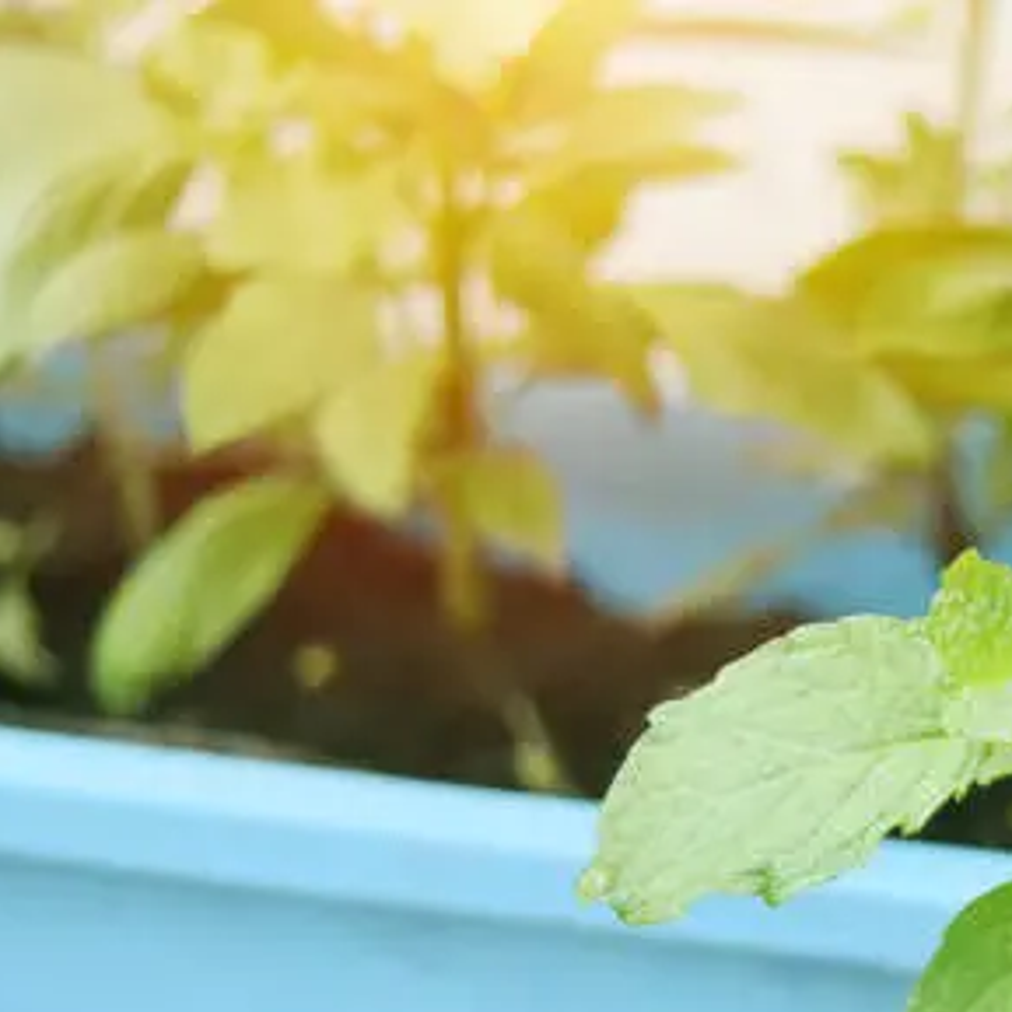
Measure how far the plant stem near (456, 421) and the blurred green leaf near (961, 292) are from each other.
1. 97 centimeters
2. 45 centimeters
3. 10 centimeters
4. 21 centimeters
3. 10 centimeters

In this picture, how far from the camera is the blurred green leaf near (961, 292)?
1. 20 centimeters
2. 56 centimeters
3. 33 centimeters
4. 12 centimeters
2. 56 centimeters

